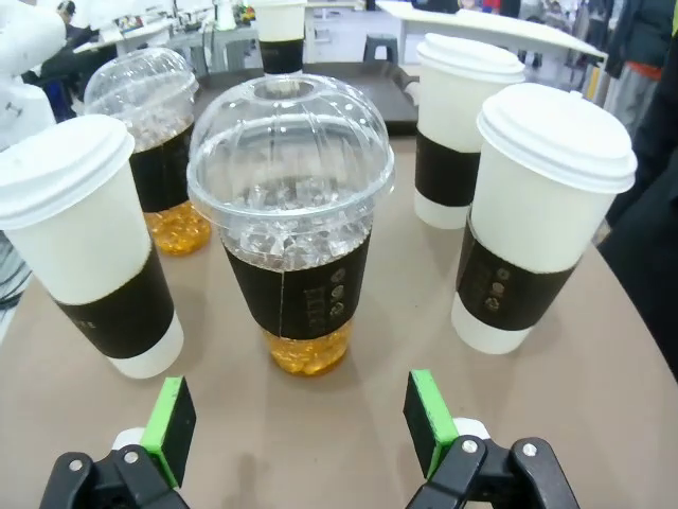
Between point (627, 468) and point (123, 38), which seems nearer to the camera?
point (627, 468)

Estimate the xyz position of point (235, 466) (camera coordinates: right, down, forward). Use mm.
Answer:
(-62, 120, 202)

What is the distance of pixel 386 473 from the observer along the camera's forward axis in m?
0.200

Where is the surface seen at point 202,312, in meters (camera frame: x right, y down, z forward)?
(-0.107, 0.037, 0.285)

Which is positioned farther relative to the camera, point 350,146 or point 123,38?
point 123,38

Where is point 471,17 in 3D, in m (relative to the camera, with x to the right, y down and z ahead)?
(0.674, -1.259, 1.591)

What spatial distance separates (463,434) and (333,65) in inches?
27.50

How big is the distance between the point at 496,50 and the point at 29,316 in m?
0.474

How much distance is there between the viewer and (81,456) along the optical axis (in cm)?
8.2

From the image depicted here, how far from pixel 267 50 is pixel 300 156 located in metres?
0.529

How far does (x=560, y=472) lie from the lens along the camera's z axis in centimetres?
8.1

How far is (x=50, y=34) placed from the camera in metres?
0.460

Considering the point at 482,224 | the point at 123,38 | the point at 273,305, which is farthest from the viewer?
the point at 123,38

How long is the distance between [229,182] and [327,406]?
0.156 m

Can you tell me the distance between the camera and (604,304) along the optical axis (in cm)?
28.6

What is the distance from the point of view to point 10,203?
0.118 m

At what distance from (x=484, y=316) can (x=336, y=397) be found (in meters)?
0.108

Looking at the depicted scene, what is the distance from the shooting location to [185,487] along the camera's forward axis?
189 millimetres

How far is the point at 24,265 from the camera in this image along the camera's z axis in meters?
0.517

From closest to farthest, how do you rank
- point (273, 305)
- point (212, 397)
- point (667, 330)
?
point (273, 305), point (212, 397), point (667, 330)

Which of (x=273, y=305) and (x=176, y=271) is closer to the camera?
(x=273, y=305)

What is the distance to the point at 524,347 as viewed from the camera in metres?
0.260

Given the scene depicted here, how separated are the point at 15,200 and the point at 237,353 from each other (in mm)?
179
